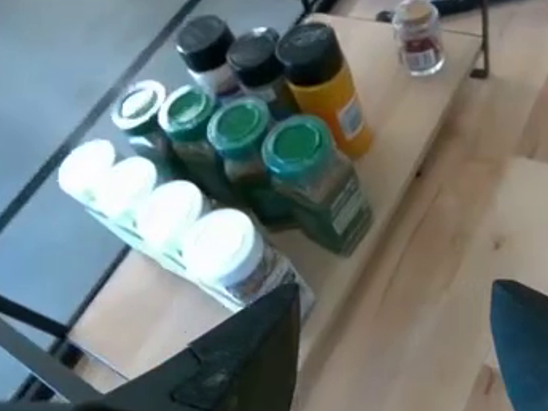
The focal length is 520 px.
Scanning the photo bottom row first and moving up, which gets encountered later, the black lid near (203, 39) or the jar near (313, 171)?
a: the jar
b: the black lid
b
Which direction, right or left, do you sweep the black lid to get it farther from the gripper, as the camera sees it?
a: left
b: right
a
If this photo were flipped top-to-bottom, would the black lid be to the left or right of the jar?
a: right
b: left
b
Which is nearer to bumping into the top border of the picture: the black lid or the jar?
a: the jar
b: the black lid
b
